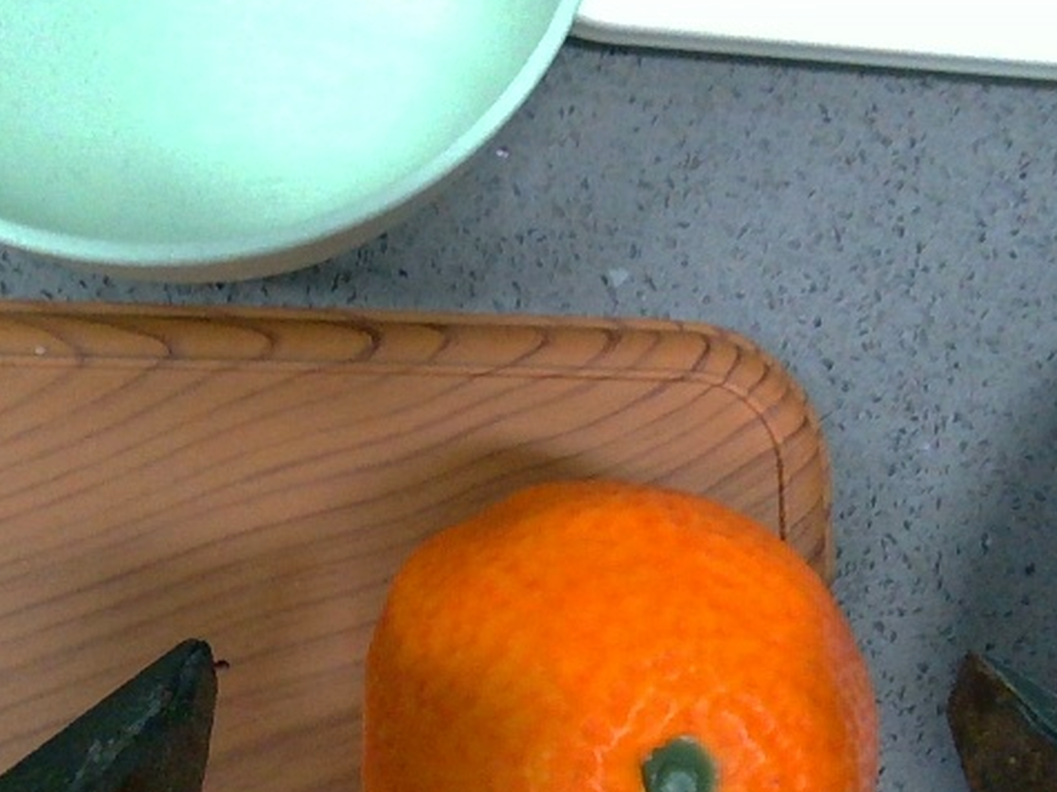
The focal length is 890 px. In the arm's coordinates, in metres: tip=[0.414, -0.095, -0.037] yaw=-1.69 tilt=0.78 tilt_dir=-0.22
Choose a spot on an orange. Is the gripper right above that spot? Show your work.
Orange: pixel (615, 748)
Spot straight below the gripper: (582, 677)
Error right in the picture: about 0.003 m
Error up in the picture: about -0.008 m
Picture right, in the arm's axes = (cos(yaw), sin(yaw)) = (cos(-1.69), sin(-1.69)) = (-0.119, -0.993)
Picture up, in the arm's axes = (-sin(yaw), cos(yaw)) = (0.993, -0.119)
Move = error right * picture right + error up * picture up = 0.003 * (-0.119, -0.993) + (-0.008) * (0.993, -0.119) = (-0.008, -0.002) m
New position = tip + move = (0.414, -0.095) + (-0.008, -0.002) = (0.406, -0.097) m
Distance to move = sqrt((-0.008)^2 + (-0.002)^2) = 0.008 m
Lined up (within 0.02 m)? 0.008 < 0.02, so yes
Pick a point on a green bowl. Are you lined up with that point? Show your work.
Green bowl: pixel (159, 101)
Spot straight below the gripper: (582, 677)
Error right in the picture: about -0.071 m
Error up in the picture: about 0.112 m
Picture right, in the arm's axes = (cos(yaw), sin(yaw)) = (cos(-1.69), sin(-1.69)) = (-0.119, -0.993)
Picture up, in the arm's axes = (-sin(yaw), cos(yaw)) = (0.993, -0.119)
Move = error right * picture right + error up * picture up = -0.071 * (-0.119, -0.993) + 0.112 * (0.993, -0.119) = (0.120, 0.057) m
New position = tip + move = (0.414, -0.095) + (0.120, 0.057) = (0.534, -0.038) m
Distance to move = sqrt(0.120^2 + 0.057^2) = 0.133 m
Lined up (within 0.02 m)? 0.133 >= 0.02, so no
